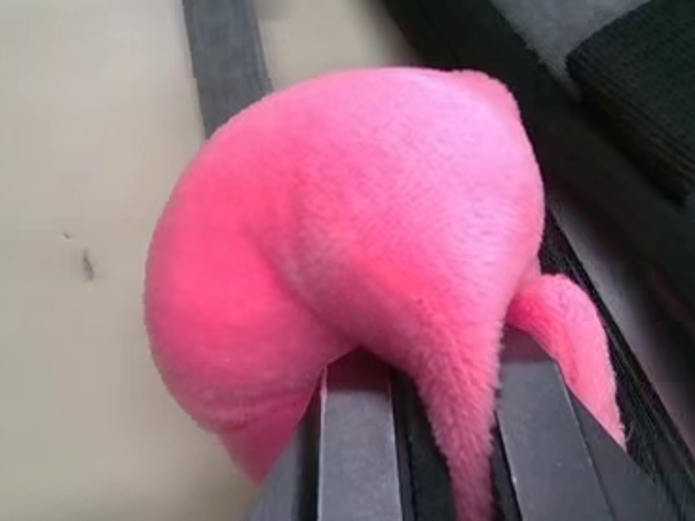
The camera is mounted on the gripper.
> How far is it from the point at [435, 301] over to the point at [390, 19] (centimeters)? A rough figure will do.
16 centimeters or so.
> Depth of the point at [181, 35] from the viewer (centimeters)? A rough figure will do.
It's roughly 21 centimeters from the lens.
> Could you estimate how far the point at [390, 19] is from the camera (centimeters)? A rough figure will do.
22 centimeters.
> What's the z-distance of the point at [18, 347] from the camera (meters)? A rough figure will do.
0.16 meters.
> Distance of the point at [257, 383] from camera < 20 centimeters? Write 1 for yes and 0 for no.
1
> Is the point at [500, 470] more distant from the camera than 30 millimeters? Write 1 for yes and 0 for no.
1
